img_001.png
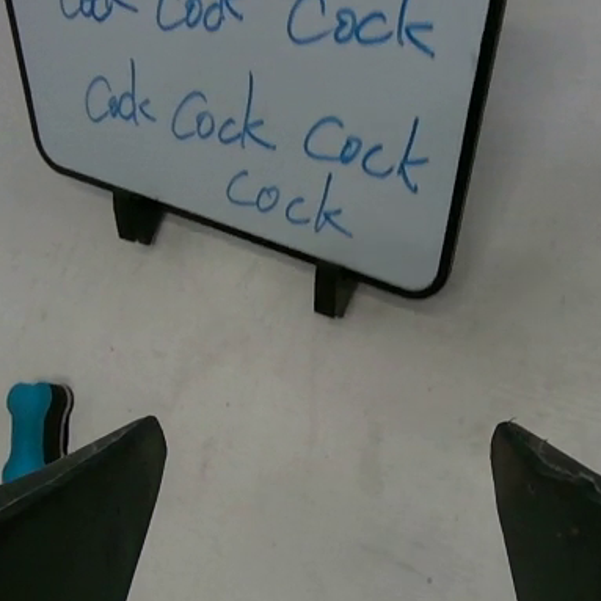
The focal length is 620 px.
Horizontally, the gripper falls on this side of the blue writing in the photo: right
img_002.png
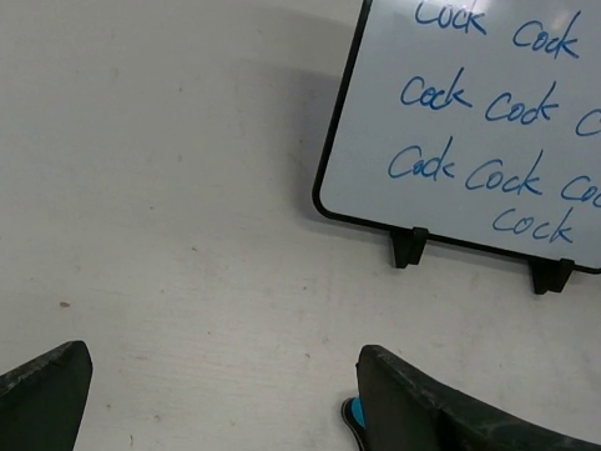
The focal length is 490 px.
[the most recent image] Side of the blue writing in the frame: right.
